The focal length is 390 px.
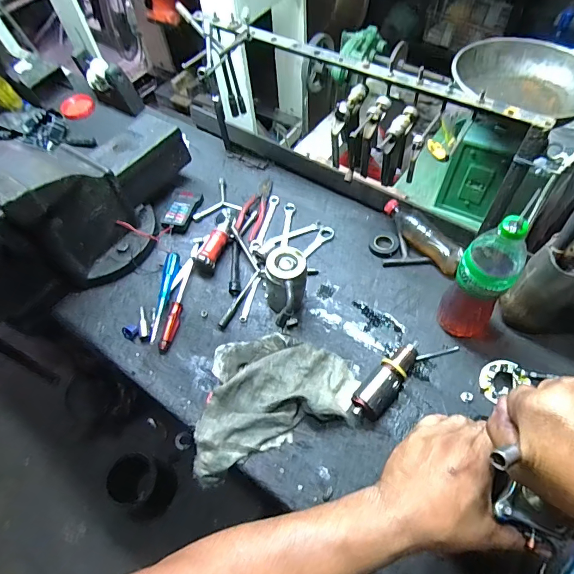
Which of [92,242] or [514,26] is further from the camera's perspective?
[514,26]

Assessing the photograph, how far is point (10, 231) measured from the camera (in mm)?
625

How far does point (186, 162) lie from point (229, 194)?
0.122 m

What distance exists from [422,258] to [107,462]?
4.345 ft

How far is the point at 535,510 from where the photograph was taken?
34.4cm

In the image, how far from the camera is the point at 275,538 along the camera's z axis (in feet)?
1.160

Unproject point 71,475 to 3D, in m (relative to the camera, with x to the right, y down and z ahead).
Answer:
(-0.787, 0.688, 1.431)

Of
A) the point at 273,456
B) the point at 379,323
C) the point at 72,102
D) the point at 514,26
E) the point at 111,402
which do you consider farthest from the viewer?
the point at 514,26

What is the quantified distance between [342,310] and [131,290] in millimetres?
433

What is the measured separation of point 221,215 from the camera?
86.4cm

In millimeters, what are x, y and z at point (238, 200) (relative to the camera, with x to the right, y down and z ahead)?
(-115, -207, 936)

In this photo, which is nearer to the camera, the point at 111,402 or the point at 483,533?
the point at 483,533

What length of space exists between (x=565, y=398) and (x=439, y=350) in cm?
42.7

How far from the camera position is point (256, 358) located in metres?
0.695

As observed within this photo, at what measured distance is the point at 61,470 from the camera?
4.732 ft

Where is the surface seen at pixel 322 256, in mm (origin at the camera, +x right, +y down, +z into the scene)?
(74, -63, 824)

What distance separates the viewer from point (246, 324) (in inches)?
29.69

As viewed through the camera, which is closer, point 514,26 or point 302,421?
point 302,421

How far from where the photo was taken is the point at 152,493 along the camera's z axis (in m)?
1.177

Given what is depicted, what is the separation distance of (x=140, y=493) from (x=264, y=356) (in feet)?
2.605

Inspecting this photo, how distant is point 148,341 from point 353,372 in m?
0.388

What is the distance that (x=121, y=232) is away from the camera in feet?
2.613

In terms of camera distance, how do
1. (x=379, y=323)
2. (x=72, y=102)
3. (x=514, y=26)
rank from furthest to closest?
1. (x=514, y=26)
2. (x=72, y=102)
3. (x=379, y=323)
